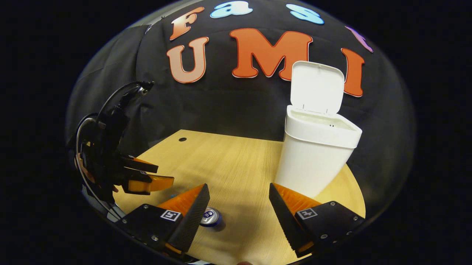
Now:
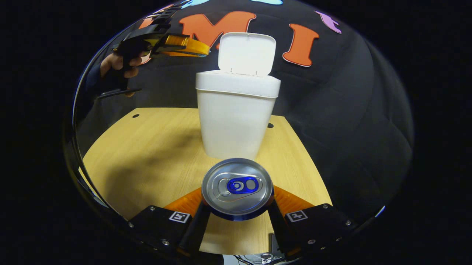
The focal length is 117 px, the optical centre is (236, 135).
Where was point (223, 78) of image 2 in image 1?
[324, 131]
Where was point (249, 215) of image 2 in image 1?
on the gripper
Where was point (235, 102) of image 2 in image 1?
[326, 152]
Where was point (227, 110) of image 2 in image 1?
[317, 159]
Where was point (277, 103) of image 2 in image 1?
hidden
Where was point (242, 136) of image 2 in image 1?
[319, 178]
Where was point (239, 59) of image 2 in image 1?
[311, 95]
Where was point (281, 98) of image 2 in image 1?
hidden
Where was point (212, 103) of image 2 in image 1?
[306, 152]
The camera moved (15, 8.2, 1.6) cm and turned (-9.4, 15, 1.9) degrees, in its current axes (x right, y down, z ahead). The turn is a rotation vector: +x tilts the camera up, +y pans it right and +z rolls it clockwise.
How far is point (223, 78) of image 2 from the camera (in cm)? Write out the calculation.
Match in image 1: (324, 131)
Lens distortion: too large to triangulate
Depth ≈ 21.0 cm
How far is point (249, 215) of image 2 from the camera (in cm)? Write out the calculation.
Match in image 1: it moves with the camera, so can't triangulate
Depth ≈ 8.7 cm
